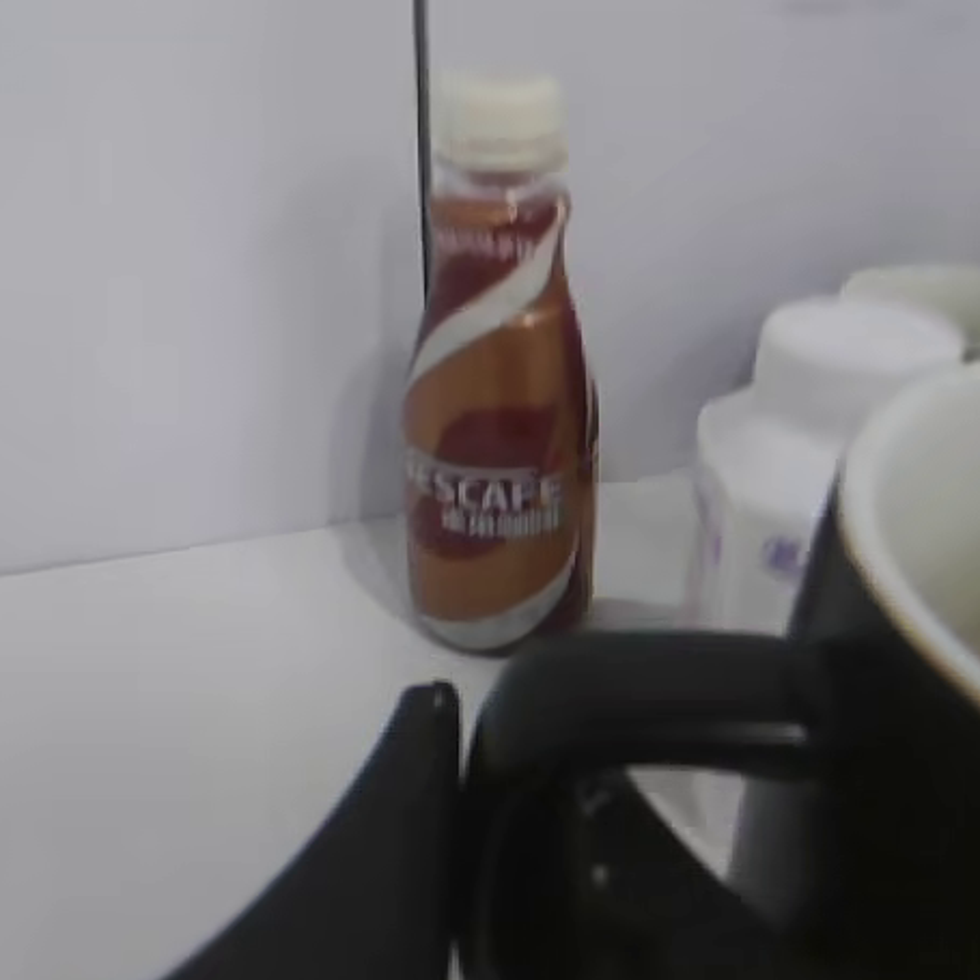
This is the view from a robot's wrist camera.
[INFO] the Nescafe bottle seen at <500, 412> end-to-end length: 15.4 centimetres.
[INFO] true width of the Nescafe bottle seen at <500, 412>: 4.7 centimetres.
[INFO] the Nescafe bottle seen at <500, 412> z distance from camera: 27.7 centimetres.
